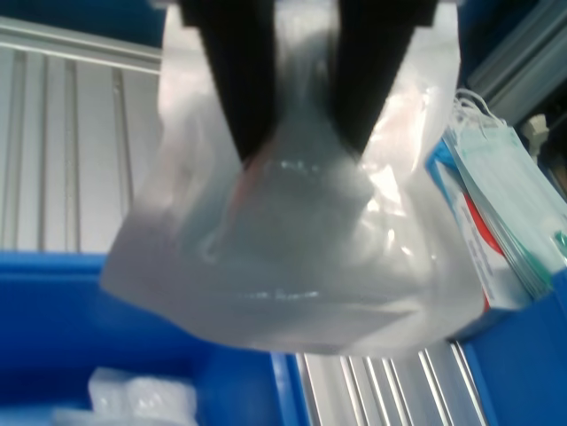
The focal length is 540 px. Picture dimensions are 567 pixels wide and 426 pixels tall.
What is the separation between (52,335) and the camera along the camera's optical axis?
279 millimetres

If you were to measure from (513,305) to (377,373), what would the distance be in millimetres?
130

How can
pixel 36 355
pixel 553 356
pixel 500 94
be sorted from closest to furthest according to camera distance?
pixel 36 355
pixel 553 356
pixel 500 94

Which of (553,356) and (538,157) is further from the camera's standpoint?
(538,157)

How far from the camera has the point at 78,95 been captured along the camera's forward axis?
0.461m

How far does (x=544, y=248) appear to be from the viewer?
0.481 metres

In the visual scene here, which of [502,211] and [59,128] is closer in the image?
[59,128]

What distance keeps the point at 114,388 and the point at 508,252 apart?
13.84 inches

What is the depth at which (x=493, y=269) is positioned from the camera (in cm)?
47.4

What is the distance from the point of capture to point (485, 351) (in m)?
0.475

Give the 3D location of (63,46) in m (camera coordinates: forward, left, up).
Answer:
(0.481, 0.195, 0.142)

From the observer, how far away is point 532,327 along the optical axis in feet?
1.423

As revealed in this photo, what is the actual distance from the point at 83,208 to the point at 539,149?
54.9cm

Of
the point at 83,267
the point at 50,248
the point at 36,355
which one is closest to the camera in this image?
the point at 83,267

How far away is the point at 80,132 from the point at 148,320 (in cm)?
21.2

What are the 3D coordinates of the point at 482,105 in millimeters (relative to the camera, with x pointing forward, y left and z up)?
(648, -236, 122)

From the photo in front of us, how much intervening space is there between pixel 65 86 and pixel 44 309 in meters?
0.263

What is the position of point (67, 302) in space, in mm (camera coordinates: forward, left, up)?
(257, 102, -45)

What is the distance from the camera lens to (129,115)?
1.553ft

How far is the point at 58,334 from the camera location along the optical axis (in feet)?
0.918

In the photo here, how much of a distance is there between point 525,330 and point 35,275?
0.371m

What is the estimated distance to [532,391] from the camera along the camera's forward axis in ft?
1.390

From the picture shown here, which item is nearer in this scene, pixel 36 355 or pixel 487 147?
pixel 36 355
